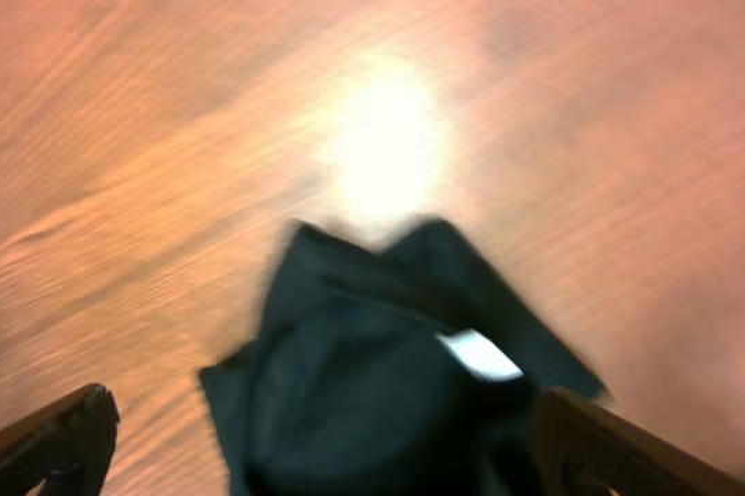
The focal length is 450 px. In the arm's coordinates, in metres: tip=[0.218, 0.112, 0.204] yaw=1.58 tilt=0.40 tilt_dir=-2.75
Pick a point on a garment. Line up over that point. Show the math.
Garment: at (352, 412)
Where the gripper would land: (373, 278)
Offset right in the picture ≈ -0.014 m
Offset up in the picture ≈ -0.096 m
Picture right, in the arm's axes = (cos(yaw), sin(yaw)) = (cos(1.58), sin(1.58)) = (-0.009, 1.000)
Picture up, in the arm's axes = (-sin(yaw), cos(yaw)) = (-1.000, -0.009)
Move = offset right × picture right + offset up × picture up = -0.014 × (-0.009, 1.000) + (-0.096) × (-1.000, -0.009) = (0.096, -0.013) m
Goal = tip + move = (0.218, 0.112) + (0.096, -0.013) = (0.314, 0.099) m
Distance to move = √(0.096² + (-0.013)²) = 0.097 m
Lined up before moving (within 0.02 m)? 0.097 ≥ 0.02, so no
